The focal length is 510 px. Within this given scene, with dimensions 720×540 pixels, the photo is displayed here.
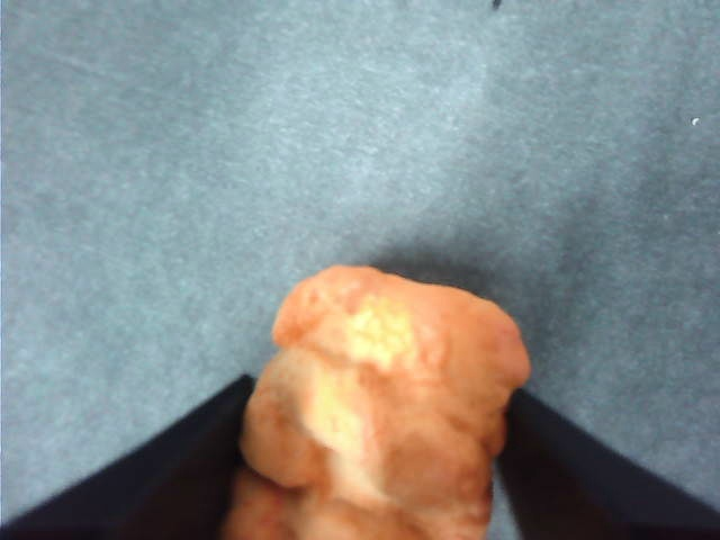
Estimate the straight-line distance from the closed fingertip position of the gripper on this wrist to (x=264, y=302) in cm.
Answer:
4.1

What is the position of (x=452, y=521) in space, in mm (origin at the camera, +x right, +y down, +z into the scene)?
(15, 46, 93)

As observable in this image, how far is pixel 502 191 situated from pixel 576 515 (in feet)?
0.279

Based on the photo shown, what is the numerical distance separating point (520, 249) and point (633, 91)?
0.054m

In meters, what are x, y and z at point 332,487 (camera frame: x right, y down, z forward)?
(-0.007, 0.041, 0.096)

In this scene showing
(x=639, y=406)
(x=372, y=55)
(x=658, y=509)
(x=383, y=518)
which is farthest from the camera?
(x=372, y=55)

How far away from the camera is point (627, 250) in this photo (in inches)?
5.29

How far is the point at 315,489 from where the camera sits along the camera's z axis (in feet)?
0.318

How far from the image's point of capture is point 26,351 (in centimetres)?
14.7

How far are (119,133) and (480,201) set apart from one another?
109mm

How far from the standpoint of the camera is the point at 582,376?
5.16 inches

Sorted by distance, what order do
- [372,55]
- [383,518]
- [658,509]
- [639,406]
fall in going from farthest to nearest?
1. [372,55]
2. [639,406]
3. [383,518]
4. [658,509]

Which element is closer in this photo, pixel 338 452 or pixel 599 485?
pixel 599 485

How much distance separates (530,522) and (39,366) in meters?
0.135

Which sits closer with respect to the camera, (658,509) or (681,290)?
(658,509)

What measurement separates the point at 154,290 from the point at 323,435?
0.251ft

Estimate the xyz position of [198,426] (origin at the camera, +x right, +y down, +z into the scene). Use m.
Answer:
(-0.032, 0.029, 0.095)

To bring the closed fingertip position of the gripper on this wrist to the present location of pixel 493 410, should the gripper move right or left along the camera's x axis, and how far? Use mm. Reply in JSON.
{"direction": "right", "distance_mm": 23}

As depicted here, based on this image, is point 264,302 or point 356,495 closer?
point 356,495

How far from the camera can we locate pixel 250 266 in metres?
0.144

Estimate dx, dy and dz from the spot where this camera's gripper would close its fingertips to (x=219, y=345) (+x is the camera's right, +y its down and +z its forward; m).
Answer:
(-0.042, -0.008, 0.018)

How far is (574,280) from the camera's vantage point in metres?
0.135

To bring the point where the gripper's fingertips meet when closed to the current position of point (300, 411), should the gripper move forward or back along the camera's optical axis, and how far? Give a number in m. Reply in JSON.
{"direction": "back", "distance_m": 0.024}

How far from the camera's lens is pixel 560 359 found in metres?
0.132

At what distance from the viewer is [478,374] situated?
0.099 meters

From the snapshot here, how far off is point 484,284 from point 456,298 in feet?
0.112

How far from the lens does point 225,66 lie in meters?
0.153
